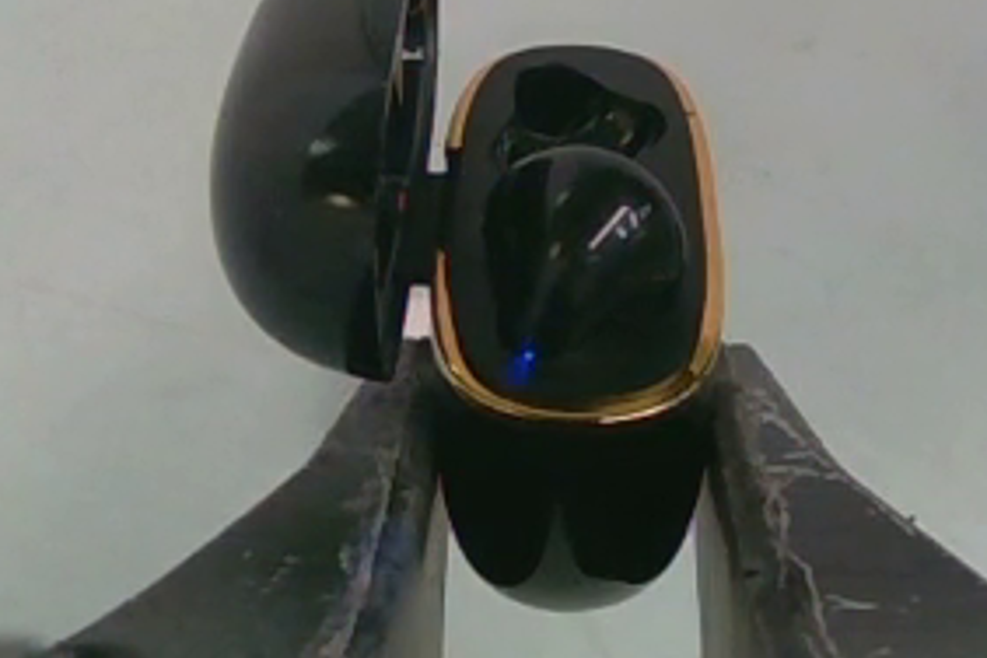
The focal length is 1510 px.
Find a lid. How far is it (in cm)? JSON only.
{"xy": [323, 127], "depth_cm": 10.9}
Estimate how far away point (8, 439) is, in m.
0.393
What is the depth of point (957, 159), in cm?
50.7
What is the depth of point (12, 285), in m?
0.440
